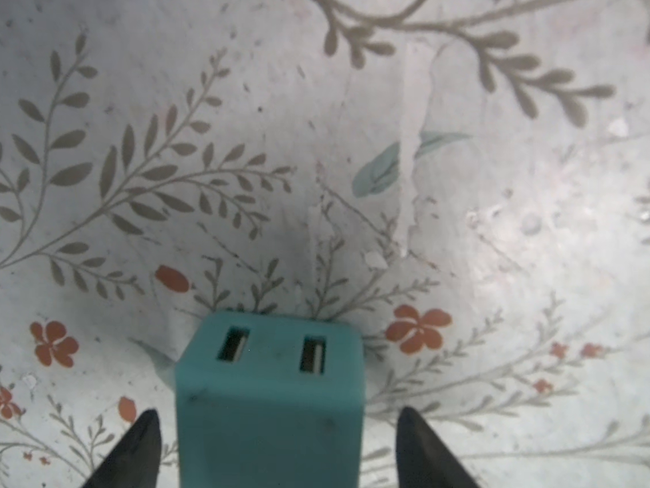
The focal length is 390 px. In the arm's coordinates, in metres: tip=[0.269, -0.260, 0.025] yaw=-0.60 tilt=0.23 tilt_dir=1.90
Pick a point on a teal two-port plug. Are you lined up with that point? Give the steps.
Teal two-port plug: pixel (270, 374)
Spot straight below the gripper: (273, 434)
Offset right in the picture ≈ 0.001 m
Offset up in the picture ≈ 0.022 m
Picture right, in the arm's axes = (cos(yaw), sin(yaw)) = (cos(-0.60), sin(-0.60)) = (0.825, -0.565)
Picture up, in the arm's axes = (-sin(yaw), cos(yaw)) = (0.565, 0.825)
Move = offset right · picture right + offset up · picture up = 0.001 · (0.825, -0.565) + 0.022 · (0.565, 0.825) = (0.013, 0.018) m
New position = tip + move = (0.269, -0.260) + (0.013, 0.018) = (0.282, -0.242) m
Distance to move = √(0.013² + 0.018²) = 0.022 m
Lined up (within 0.02 m)? 0.022 ≥ 0.02, so no
